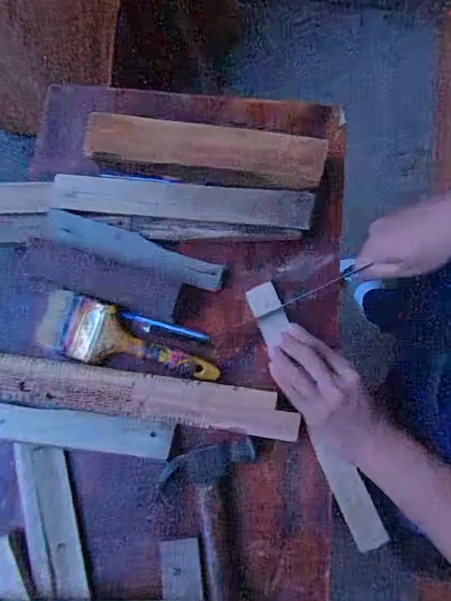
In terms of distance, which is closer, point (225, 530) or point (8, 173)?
point (225, 530)

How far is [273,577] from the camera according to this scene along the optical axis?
420mm

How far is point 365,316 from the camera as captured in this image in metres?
0.458

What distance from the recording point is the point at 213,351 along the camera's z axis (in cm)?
47.8

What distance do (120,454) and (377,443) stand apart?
25.5 cm

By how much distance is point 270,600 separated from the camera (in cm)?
41.1

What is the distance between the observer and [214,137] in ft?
1.619

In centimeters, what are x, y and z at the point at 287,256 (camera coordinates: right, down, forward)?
(7.1, -5.1, 49.3)

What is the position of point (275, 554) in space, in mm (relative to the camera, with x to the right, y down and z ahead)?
(49, 254, 428)

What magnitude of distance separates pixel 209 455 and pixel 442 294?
291 millimetres

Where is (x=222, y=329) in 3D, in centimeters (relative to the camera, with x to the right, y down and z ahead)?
(-0.3, 3.3, 48.4)

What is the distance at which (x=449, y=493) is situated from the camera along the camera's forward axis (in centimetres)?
35.1

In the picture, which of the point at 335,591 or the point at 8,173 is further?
the point at 8,173

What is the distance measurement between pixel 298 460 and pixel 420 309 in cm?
20.2

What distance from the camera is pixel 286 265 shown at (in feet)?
1.610

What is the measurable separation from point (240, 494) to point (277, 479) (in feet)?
0.136

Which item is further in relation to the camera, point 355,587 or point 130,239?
point 130,239

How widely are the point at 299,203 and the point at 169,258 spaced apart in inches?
6.40

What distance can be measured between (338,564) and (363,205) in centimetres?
37.2

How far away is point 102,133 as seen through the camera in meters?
0.499

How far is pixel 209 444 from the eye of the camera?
44.8cm
